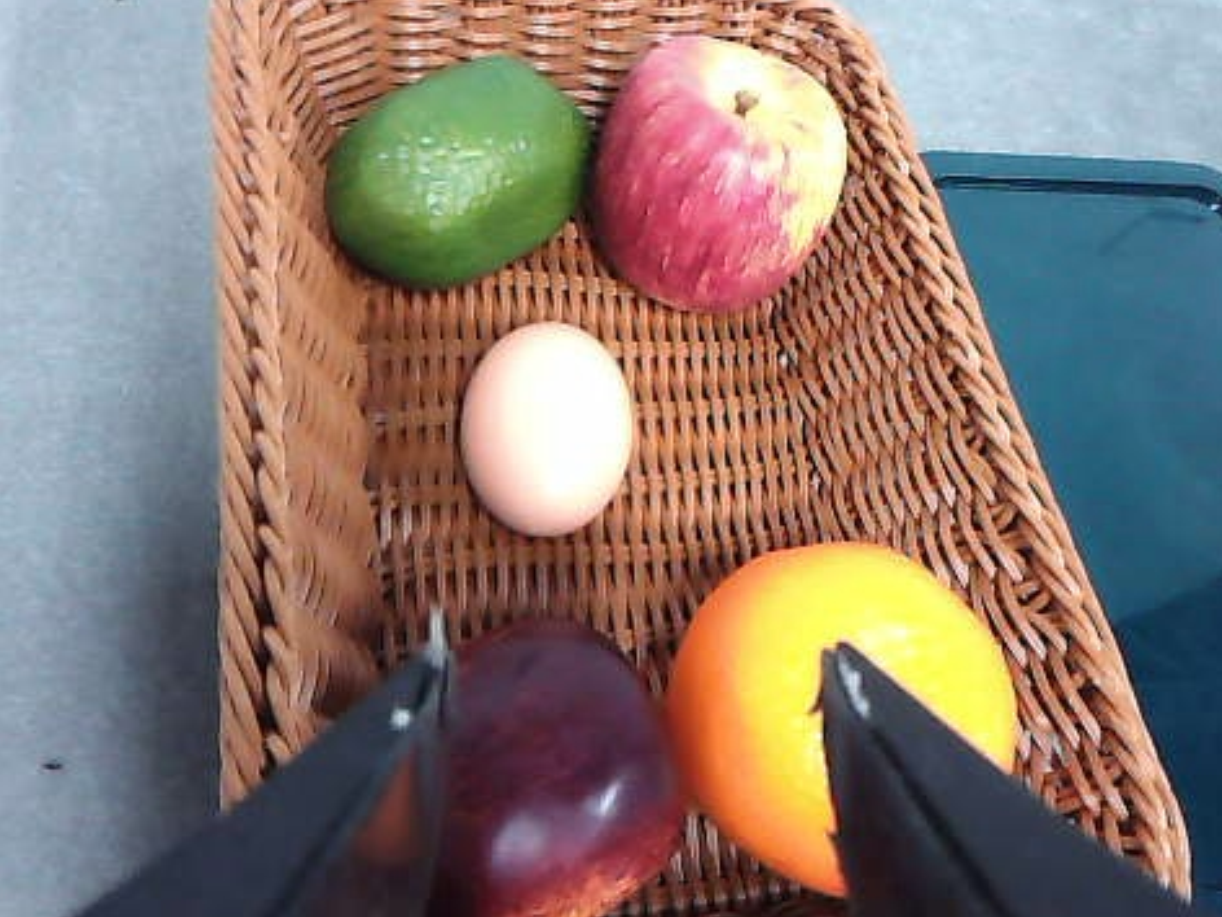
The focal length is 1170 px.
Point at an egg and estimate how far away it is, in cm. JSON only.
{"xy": [550, 407], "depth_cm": 29.0}
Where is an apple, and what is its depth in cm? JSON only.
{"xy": [723, 148], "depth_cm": 30.9}
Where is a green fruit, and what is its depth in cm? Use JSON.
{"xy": [456, 174], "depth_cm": 30.3}
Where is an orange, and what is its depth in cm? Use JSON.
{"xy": [746, 724], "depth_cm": 24.6}
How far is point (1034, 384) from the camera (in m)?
0.399
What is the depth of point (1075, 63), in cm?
50.8
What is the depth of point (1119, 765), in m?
0.266
